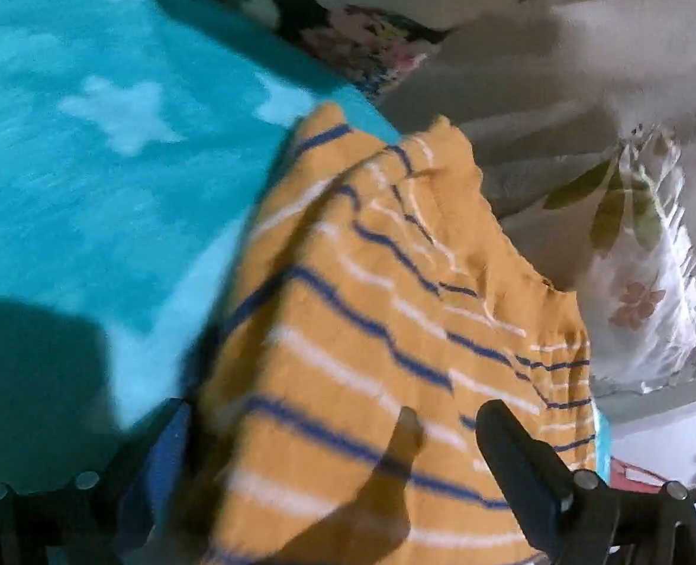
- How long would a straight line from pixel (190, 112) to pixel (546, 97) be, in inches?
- 11 in
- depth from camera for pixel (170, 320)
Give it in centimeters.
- 11 cm
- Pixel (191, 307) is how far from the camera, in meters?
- 0.12 m
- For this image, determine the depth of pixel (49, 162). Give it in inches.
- 4 in
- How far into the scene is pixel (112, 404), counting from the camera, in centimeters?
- 9 cm
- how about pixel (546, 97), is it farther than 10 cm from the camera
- yep
